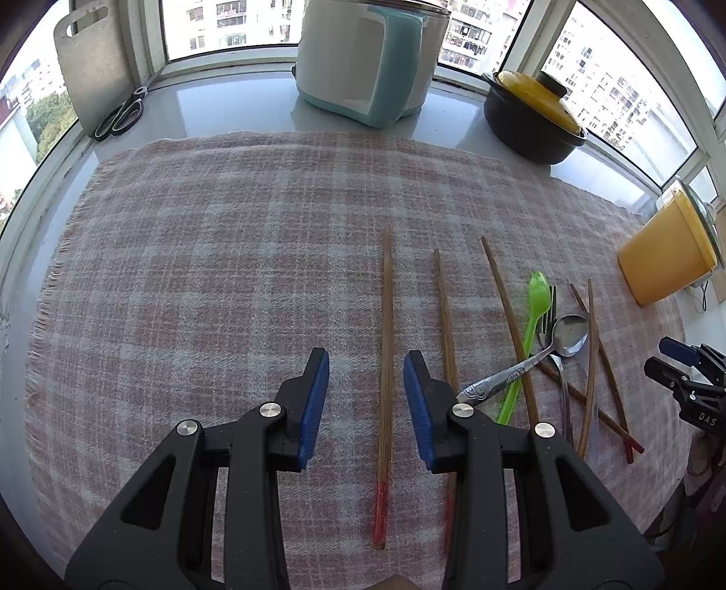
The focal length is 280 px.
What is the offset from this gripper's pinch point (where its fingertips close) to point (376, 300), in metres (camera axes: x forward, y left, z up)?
(0.052, -0.009, 0.026)

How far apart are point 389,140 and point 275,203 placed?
5.62 inches

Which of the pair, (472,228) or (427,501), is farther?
(472,228)

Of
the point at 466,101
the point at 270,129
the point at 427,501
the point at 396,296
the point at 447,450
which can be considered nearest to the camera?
the point at 447,450

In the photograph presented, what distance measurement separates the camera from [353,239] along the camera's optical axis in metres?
0.20

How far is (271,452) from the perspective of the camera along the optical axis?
65 mm

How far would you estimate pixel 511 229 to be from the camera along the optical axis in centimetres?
23.8

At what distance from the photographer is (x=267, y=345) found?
0.520 ft

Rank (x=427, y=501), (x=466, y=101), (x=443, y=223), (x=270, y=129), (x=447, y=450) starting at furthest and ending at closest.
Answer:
(x=466, y=101)
(x=270, y=129)
(x=443, y=223)
(x=427, y=501)
(x=447, y=450)

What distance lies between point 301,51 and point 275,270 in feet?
0.85

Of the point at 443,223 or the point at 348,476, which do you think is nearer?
the point at 348,476

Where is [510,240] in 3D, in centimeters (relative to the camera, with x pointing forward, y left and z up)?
(23.0, -13.4, 4.2)

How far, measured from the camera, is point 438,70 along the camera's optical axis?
1.230 feet

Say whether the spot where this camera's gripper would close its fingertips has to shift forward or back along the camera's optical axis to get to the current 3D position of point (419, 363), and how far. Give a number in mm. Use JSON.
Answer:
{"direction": "back", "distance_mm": 27}

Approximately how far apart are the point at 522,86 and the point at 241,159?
35.4cm

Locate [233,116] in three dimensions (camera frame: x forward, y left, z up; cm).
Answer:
(25.7, 15.2, 19.8)

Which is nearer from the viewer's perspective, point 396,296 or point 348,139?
point 396,296

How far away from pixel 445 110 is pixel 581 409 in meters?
0.40

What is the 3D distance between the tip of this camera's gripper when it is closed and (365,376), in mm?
35

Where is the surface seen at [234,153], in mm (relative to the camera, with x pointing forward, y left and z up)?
(224, 122, 127)

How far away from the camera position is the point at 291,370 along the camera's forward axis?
15.5 cm

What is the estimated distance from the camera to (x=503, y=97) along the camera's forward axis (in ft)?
0.87

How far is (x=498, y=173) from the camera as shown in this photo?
27.7 centimetres

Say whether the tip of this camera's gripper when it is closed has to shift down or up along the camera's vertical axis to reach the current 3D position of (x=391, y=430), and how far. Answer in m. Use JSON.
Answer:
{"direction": "down", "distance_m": 0.049}

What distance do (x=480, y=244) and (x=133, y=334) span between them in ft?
0.91

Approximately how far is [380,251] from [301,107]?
0.22 m

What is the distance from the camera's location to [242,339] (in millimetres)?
157
